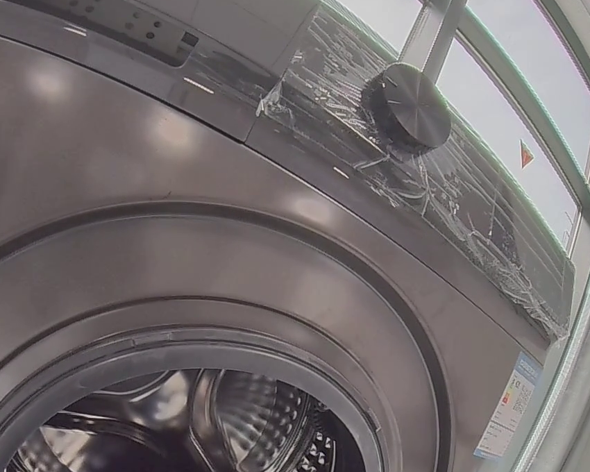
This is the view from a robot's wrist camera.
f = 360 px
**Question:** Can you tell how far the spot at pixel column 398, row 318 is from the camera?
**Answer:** 24 cm

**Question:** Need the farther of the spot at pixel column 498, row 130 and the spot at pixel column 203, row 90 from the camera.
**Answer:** the spot at pixel column 498, row 130

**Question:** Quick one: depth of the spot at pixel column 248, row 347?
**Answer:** 20 cm

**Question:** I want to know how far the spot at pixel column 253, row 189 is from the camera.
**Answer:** 20 cm

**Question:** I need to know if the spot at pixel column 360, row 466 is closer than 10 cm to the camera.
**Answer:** no

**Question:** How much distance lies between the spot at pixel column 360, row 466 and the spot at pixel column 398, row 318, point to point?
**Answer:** 12 cm

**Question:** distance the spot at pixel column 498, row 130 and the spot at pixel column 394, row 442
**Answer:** 159 cm

